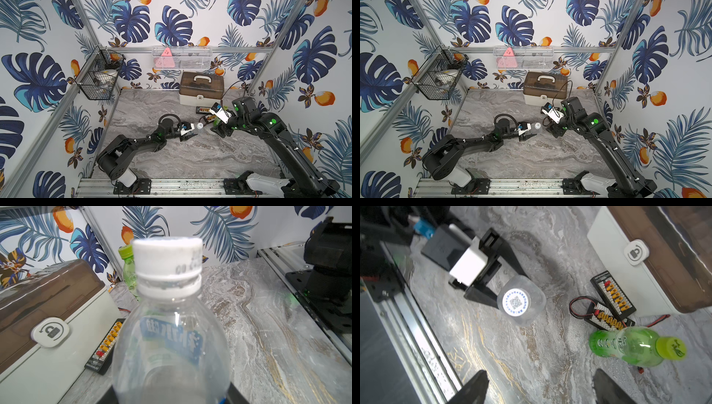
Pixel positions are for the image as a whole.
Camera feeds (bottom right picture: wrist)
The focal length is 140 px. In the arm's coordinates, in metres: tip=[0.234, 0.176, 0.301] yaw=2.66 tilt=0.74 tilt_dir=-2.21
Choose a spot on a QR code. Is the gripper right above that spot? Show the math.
QR code: pixel (516, 302)
Going straight down, the gripper lands at: (526, 350)
Offset right in the picture ~ -0.023 m
Offset up in the picture ~ 0.062 m
Picture right, in the arm's axes = (cos(yaw), sin(yaw)) = (cos(2.66), sin(2.66)) = (-0.886, 0.463)
Picture up, in the arm's axes = (-sin(yaw), cos(yaw)) = (-0.463, -0.886)
Move = offset right * picture right + offset up * picture up = -0.023 * (-0.886, 0.463) + 0.062 * (-0.463, -0.886) = (-0.008, -0.066) m
New position = tip + move = (0.234, 0.176) + (-0.008, -0.066) = (0.226, 0.110) m
Distance to move = sqrt((-0.008)**2 + (-0.066)**2) = 0.066 m
Lined up (within 0.02 m)? 0.066 >= 0.02, so no
